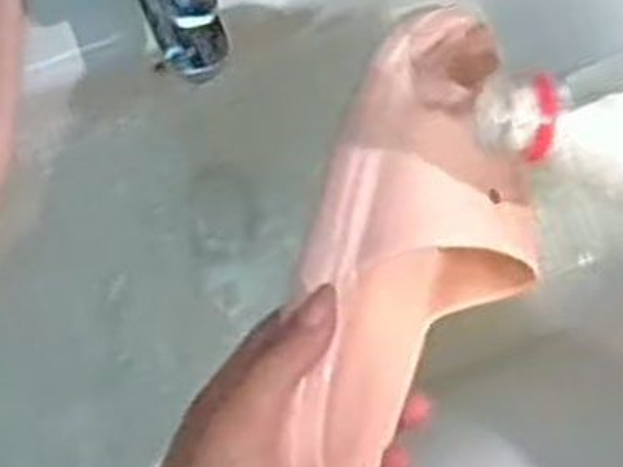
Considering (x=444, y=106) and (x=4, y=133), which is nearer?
(x=444, y=106)

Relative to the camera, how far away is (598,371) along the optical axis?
64.7 centimetres

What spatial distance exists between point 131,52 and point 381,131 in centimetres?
22.4

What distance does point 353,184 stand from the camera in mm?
470

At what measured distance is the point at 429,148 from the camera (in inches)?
18.48

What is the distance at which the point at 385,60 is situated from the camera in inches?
19.09

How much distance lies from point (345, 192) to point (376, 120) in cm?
3.3

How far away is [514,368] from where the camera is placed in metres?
0.662

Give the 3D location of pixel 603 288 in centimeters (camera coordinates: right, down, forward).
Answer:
(15.8, 3.0, 65.5)

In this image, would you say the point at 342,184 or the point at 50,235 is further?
the point at 50,235

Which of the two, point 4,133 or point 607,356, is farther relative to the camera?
point 607,356

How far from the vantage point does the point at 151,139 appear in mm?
651

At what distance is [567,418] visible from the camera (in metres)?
0.646

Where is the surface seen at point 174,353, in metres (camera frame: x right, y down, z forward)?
(-0.074, 0.065, 0.636)

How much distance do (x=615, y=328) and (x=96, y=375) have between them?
279 millimetres

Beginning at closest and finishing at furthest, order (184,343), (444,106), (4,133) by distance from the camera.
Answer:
(444,106), (4,133), (184,343)

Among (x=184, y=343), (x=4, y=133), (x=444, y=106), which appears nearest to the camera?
(x=444, y=106)

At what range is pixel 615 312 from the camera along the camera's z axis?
2.132ft

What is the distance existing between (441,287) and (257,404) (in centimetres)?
12.0

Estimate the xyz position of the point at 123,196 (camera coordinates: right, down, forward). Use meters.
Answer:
(-0.104, -0.021, 0.644)

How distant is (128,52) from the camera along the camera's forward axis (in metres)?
0.646

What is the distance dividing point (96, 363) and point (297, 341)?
0.215m

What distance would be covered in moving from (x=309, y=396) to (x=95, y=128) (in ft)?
0.837
